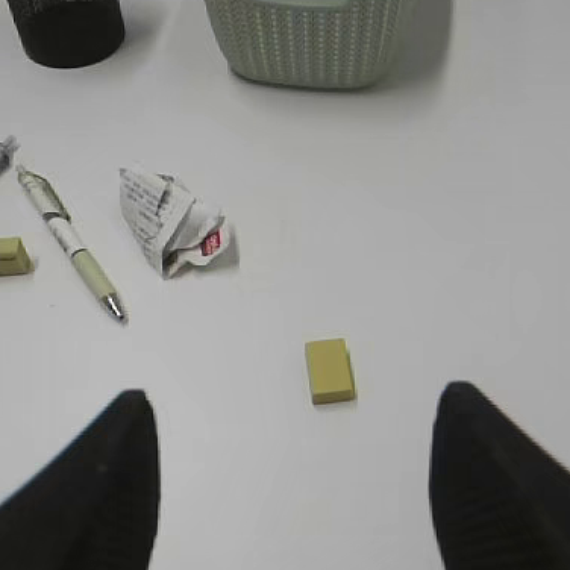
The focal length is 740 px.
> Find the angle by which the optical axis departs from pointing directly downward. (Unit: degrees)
38 degrees
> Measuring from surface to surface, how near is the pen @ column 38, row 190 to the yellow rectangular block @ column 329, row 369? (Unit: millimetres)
103mm
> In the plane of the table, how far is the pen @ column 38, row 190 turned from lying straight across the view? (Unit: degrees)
57 degrees
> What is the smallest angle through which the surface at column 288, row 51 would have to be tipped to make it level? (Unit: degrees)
81 degrees
